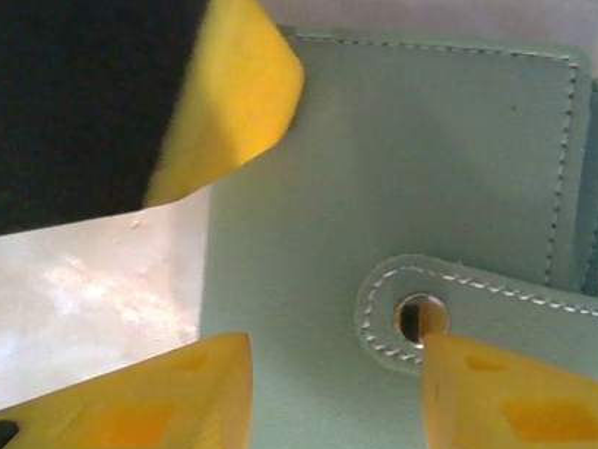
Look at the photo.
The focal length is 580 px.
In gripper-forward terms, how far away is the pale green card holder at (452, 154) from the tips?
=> 25 millimeters or so.
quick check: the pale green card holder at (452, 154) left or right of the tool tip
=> I'd say right.
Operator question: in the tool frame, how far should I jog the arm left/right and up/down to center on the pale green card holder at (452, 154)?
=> You'd move 21 millimeters right and 25 millimeters up.
